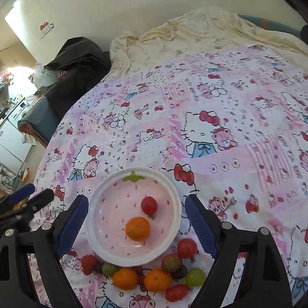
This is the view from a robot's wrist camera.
**Question:** Is the pink cartoon-cat bedspread at x=225, y=132 nearer the camera than the red cherry tomato at x=149, y=205 is?
(A) Yes (B) No
**Answer:** B

**Question:** What's the z-distance of the mandarin at x=138, y=228 from the camera?
(A) 739 millimeters (B) 219 millimeters (C) 402 millimeters (D) 119 millimeters
**Answer:** B

**Question:** What's the range from the camera to point x=80, y=60?
(A) 198 millimeters (B) 828 millimeters (C) 405 millimeters
**Answer:** B

**Question:** The white plate at x=94, y=208 and the strawberry at x=89, y=263: which of them is farther from the lens?
(A) the strawberry (B) the white plate
**Answer:** B

**Question:** Quick one: how much further out is point x=149, y=69 than point x=214, y=171?
(A) 1336 millimeters (B) 451 millimeters (C) 777 millimeters (D) 2299 millimeters
**Answer:** B

**Question:** How much further from the lens than point x=144, y=106 is point x=135, y=52?
(A) 120 millimeters (B) 1147 millimeters (C) 540 millimeters (D) 254 millimeters
**Answer:** C

**Question:** Depth reading at the black garment at x=76, y=63?
(A) 834 millimeters (B) 1316 millimeters
**Answer:** A

